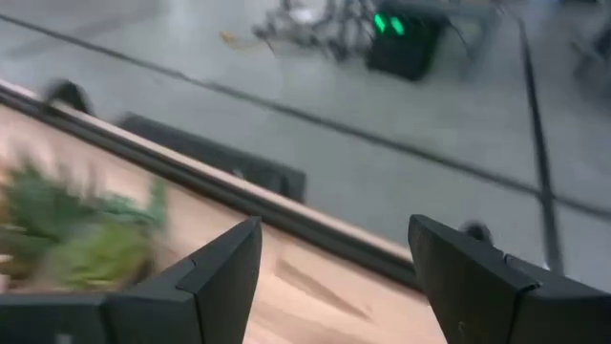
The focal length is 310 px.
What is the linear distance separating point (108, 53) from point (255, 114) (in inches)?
56.95

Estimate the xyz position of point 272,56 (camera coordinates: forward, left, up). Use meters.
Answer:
(2.630, 0.288, 0.995)

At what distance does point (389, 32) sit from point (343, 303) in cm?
258.2

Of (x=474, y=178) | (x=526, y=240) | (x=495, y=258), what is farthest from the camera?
(x=474, y=178)

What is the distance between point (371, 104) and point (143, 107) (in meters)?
1.51

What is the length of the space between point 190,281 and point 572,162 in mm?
2430

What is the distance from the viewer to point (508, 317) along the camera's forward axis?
6.1 centimetres

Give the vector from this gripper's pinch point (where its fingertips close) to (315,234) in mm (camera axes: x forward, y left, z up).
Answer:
(218, 1, -45)

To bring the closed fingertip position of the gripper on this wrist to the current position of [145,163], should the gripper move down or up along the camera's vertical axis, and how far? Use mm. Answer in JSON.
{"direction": "up", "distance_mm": 32}

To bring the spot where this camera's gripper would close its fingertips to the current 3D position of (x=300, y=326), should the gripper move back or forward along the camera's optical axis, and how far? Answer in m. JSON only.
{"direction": "forward", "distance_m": 0.165}

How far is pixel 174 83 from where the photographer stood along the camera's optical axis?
2.20m

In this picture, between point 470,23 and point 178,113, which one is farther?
point 470,23

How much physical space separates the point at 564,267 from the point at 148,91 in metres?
2.52

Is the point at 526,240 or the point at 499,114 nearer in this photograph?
the point at 526,240

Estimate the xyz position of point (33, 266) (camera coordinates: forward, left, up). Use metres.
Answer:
(0.223, 0.197, -0.066)

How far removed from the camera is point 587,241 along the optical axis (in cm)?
145.2

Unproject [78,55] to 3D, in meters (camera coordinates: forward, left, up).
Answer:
(2.381, 1.763, 0.917)

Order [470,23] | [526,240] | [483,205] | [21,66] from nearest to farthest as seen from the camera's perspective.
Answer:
[526,240], [483,205], [21,66], [470,23]

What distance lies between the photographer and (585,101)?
244.5 cm

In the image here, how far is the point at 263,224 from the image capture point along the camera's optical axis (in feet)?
1.15

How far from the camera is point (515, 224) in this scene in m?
1.49

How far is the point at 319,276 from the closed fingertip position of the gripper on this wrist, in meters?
0.22

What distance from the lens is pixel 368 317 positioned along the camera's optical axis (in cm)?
28.4

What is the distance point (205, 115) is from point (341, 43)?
147.5cm

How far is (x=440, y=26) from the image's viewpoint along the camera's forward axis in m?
2.34

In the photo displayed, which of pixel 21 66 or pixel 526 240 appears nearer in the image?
pixel 526 240

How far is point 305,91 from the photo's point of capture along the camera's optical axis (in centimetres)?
225.4
